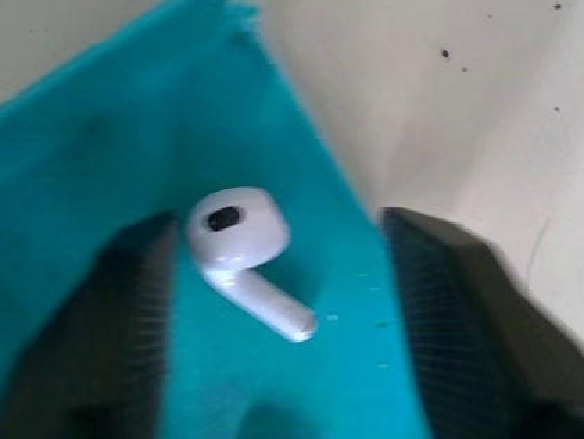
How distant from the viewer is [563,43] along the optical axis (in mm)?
119

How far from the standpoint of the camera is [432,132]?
118mm

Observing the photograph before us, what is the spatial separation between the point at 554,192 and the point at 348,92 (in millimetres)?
51

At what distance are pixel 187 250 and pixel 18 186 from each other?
0.03 meters

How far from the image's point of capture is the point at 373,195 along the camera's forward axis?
0.12 metres

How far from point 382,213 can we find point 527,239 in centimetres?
3.6

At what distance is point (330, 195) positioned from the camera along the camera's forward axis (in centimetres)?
11.0

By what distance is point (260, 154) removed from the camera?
10.6cm

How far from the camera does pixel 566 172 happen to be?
123mm

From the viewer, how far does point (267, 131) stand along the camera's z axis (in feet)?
0.35

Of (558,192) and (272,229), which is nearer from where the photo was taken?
(272,229)

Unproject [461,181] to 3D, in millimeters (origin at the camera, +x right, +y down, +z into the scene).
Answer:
(36, -8, 120)

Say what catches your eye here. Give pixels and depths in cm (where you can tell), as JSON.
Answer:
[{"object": "teal tray", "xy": [25, 211]}, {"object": "tiny glossy white earbud", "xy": [237, 245], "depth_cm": 9.4}]

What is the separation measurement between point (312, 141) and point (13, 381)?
68mm

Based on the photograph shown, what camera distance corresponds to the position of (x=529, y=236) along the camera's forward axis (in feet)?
0.41

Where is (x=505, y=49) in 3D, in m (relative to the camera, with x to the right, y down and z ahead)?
(0.046, -0.037, 0.118)
